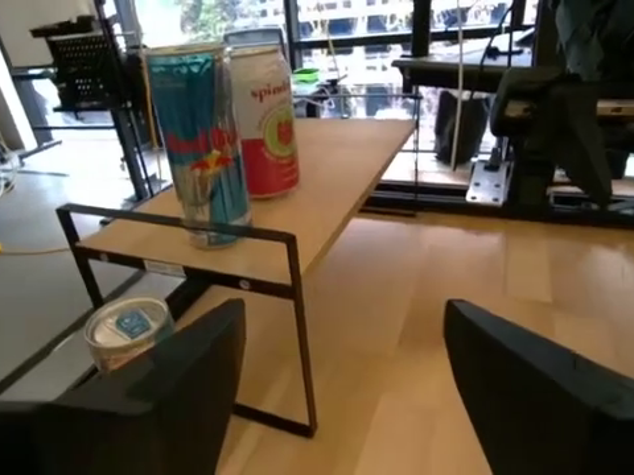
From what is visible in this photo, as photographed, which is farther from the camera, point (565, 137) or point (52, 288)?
point (52, 288)

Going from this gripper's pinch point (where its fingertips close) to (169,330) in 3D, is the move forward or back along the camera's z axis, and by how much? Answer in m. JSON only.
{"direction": "forward", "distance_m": 0.161}

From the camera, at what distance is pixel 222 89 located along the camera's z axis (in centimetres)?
26.8

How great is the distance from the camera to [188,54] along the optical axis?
250mm

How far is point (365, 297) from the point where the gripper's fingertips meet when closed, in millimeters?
384

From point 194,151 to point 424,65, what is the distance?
0.941 metres

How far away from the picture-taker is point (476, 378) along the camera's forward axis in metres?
0.090

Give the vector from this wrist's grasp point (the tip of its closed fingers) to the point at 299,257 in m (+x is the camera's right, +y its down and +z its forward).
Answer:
(-0.019, -0.006, 0.182)

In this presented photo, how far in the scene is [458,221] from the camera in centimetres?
62.5

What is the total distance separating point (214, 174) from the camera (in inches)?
11.26

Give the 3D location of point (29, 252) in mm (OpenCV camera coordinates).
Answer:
(-1673, 88, 2417)

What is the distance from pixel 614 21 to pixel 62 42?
2.606 metres

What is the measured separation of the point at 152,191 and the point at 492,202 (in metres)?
2.707

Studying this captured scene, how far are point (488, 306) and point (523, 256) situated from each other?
0.117 m

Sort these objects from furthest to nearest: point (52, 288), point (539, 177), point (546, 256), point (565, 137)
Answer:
point (52, 288) > point (539, 177) > point (546, 256) > point (565, 137)

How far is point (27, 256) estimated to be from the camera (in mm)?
2388

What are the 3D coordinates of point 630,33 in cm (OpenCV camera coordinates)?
(20.9, -13.6, 29.1)

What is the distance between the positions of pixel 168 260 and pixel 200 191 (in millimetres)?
56

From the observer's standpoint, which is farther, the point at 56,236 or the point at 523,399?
the point at 56,236

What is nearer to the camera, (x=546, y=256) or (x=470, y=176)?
(x=546, y=256)

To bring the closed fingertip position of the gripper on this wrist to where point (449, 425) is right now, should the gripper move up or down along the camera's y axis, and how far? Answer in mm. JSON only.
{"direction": "down", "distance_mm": 128}

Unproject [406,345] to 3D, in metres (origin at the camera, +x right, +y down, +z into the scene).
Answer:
(0.086, 0.105, 0.417)

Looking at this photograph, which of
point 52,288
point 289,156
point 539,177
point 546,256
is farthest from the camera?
point 52,288

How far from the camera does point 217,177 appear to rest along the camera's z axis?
11.32 inches

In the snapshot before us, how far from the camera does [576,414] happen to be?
62 millimetres

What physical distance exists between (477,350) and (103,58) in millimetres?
2588

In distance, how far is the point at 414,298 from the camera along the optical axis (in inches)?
18.81
